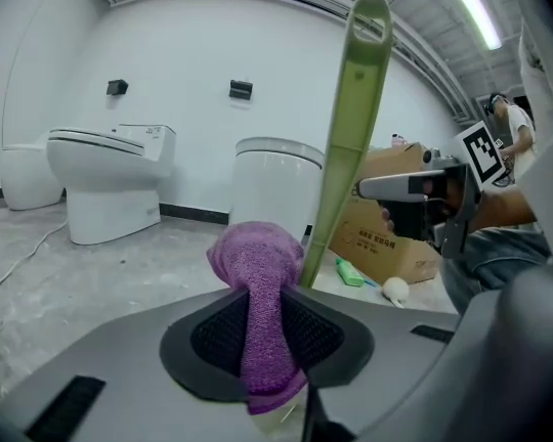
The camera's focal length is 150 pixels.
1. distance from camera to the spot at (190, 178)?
1.031 m
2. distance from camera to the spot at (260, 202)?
0.458 m
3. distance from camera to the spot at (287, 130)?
1.106 m
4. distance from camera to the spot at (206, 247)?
0.700 m
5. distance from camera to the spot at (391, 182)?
0.150 m
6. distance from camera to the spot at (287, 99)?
1.041 m
